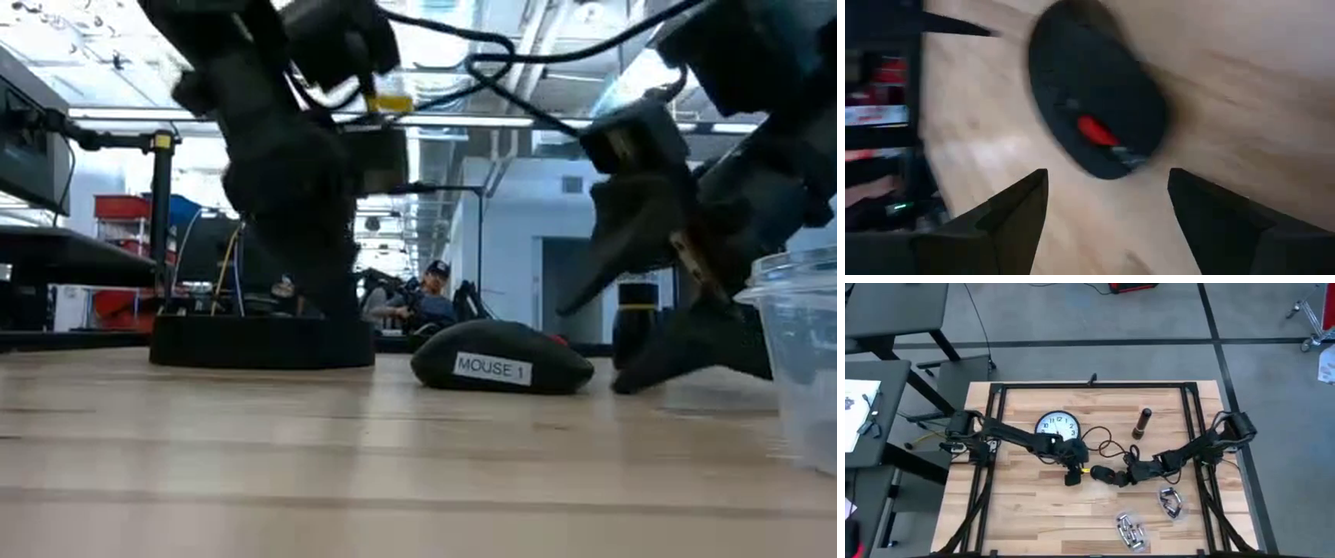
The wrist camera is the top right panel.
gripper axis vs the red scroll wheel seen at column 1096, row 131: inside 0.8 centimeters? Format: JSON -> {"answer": false}
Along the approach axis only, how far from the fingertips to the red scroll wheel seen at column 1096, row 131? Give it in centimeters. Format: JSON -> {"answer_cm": 1.3}
